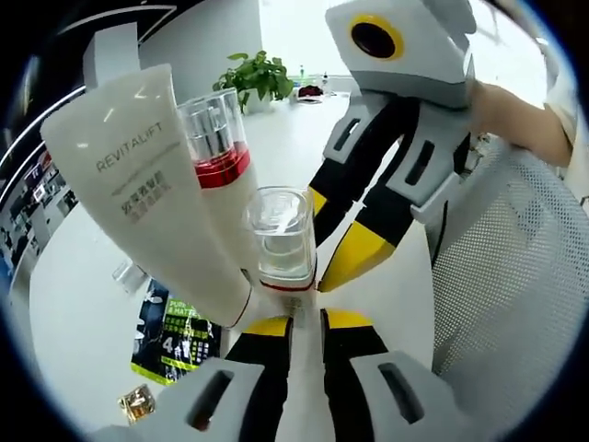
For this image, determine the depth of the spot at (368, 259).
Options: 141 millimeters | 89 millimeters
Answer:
89 millimeters
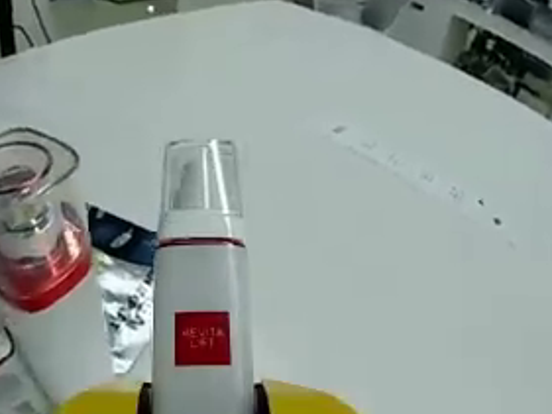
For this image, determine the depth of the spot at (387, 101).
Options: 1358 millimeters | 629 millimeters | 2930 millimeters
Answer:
629 millimeters
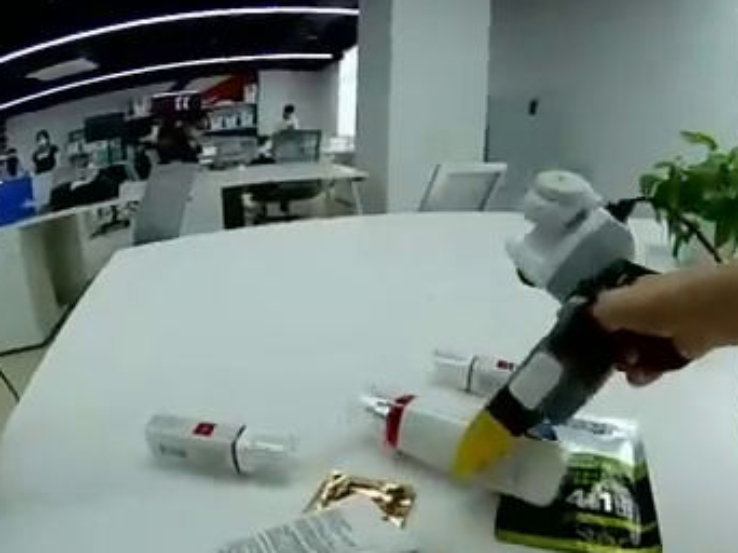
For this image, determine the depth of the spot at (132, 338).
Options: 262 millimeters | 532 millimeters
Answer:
532 millimeters
